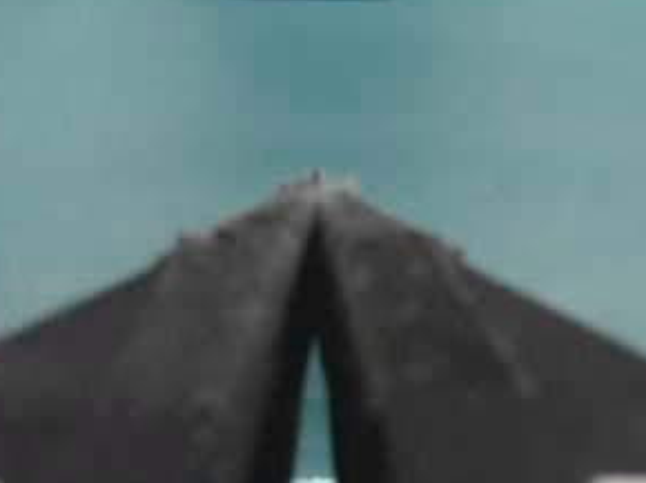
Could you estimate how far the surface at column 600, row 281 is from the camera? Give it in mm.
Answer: 536 mm
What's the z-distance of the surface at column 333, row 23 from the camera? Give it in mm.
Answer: 693 mm
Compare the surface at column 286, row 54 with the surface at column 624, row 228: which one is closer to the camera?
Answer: The surface at column 624, row 228
